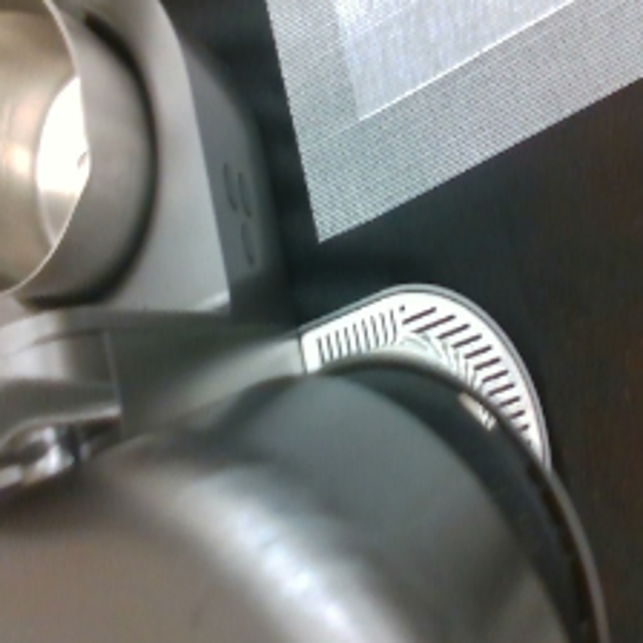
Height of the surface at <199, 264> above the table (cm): 13.3
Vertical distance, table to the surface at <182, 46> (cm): 12.8
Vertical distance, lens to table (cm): 43.5
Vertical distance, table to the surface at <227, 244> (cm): 12.1
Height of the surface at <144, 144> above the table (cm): 13.5
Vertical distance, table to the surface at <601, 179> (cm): 0.0
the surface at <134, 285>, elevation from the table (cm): 13.3
